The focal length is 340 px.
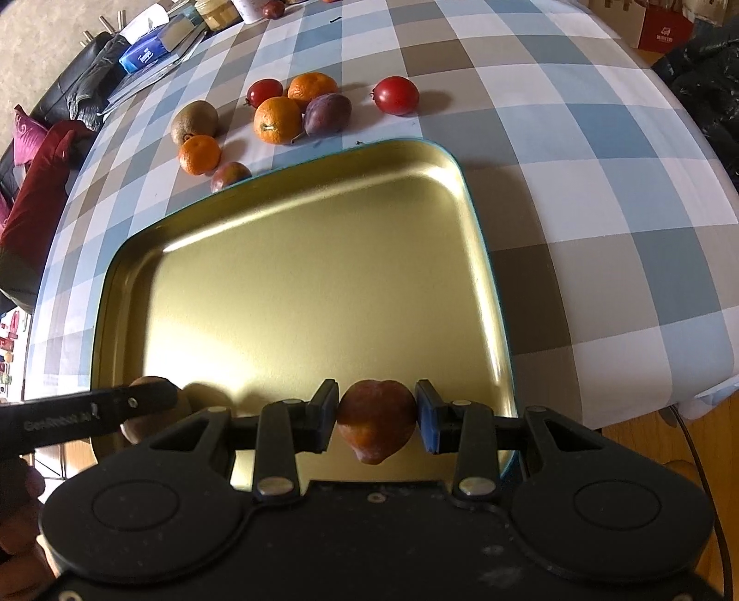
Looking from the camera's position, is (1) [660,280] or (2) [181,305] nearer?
(1) [660,280]

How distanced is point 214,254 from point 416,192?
0.160m

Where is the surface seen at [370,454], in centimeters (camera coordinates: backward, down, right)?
(-12.6, 5.9, -0.3)

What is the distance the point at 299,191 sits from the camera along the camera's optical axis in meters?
0.233

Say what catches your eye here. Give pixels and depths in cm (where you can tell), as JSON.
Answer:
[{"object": "jar", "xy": [217, 13]}, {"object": "small dark fruit", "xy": [271, 8]}, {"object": "checked worktop", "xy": [576, 153], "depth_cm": 20.3}, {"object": "kiwi", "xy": [158, 424]}, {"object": "blue tissue pack", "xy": [153, 48], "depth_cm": 43.7}]

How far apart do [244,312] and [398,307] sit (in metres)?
0.107

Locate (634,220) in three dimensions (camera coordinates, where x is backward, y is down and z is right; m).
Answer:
(-0.178, -0.055, 0.171)

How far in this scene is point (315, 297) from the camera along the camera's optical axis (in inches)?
8.44

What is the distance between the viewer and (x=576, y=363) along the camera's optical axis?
16.5cm

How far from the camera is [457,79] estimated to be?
25.2 cm

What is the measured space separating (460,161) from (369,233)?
0.276 feet

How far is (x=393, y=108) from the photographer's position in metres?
0.237

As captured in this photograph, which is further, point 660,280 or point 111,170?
point 111,170

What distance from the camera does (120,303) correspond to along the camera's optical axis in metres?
0.253

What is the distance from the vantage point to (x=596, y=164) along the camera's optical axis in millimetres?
197

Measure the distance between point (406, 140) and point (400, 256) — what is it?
7.2 centimetres

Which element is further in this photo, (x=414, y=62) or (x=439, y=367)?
(x=414, y=62)

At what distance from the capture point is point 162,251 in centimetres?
26.4
